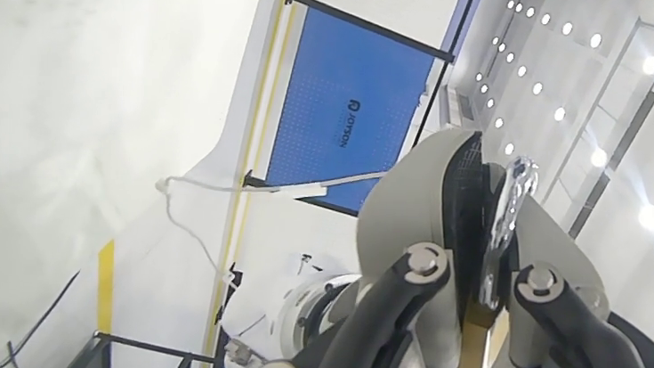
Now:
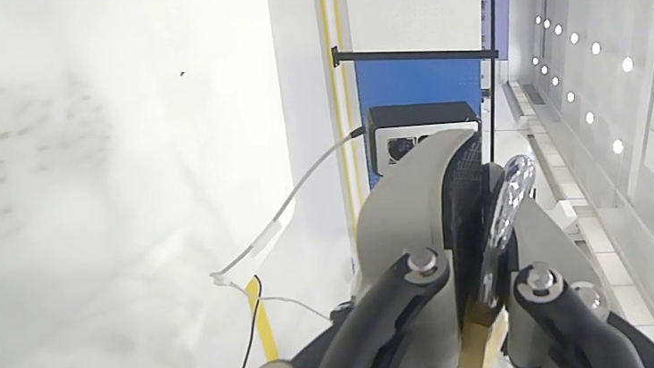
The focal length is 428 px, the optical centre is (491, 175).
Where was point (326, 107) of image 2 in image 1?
[262, 40]
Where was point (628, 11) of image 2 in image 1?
[577, 67]
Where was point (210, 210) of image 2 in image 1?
[149, 119]
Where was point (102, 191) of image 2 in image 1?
[65, 65]
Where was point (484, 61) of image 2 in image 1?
[437, 61]
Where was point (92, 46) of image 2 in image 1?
out of view
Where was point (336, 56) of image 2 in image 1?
out of view
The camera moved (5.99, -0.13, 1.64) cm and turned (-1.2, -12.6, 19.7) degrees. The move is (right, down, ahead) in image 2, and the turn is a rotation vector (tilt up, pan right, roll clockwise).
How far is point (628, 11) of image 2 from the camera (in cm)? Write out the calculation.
Same point in image 1: (577, 67)
Lens distortion: small
Corrected for the turn = (577, 67) rotated by (1.2, 12.6, -19.7) degrees = (633, 10)
Disparity in x = 633 - 628 = 5 px, too small to triangulate
Depth ≈ 754.2 cm
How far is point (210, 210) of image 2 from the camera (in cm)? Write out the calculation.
Same point in image 1: (149, 119)
Lens distortion: too large to triangulate
Depth ≈ 43.4 cm
